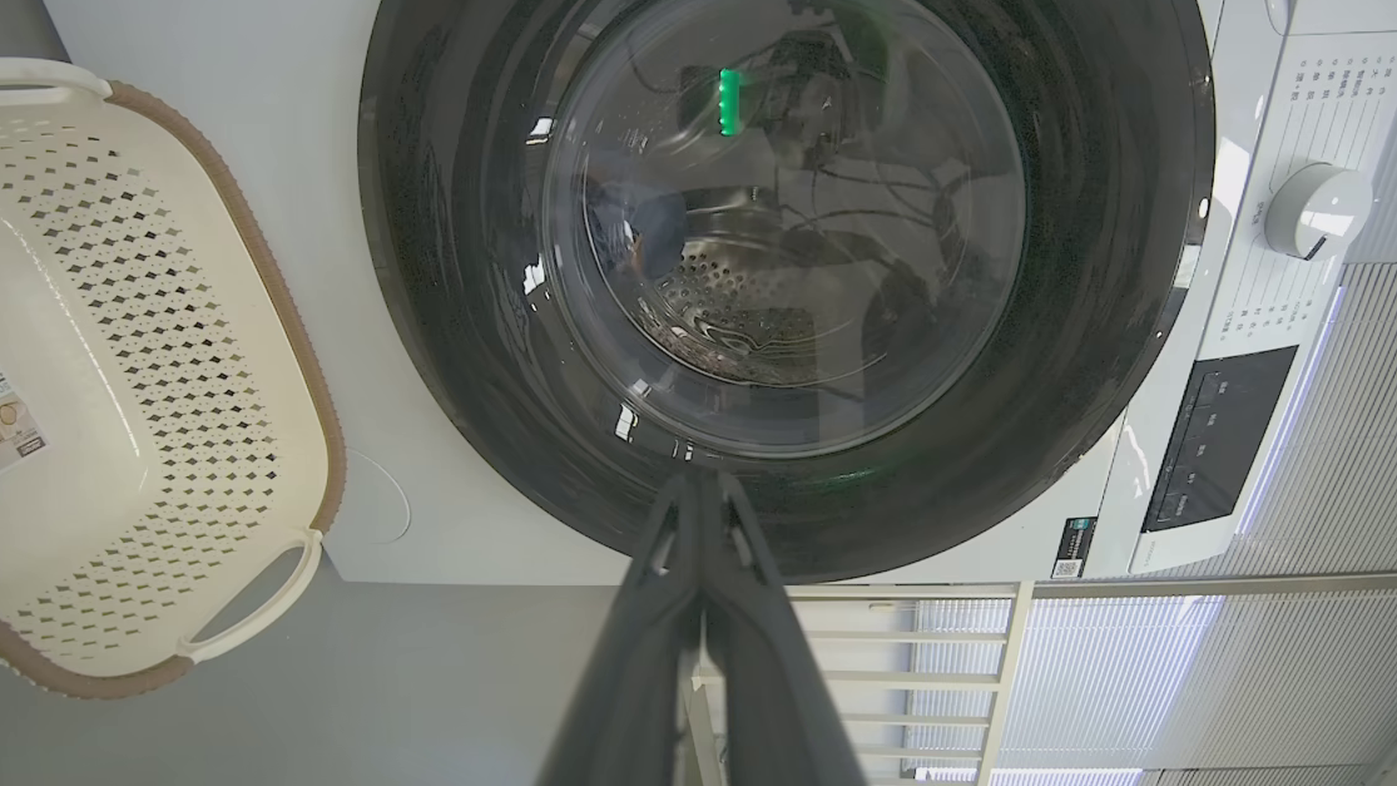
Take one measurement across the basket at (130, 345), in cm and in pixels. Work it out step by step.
Actual span ≈ 29.9 cm
Edges: (130, 88), (130, 693)
Apparent span = 693 − 88 = 605 px
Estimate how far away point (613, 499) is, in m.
0.415
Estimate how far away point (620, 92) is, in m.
0.348
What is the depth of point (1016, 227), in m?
0.349
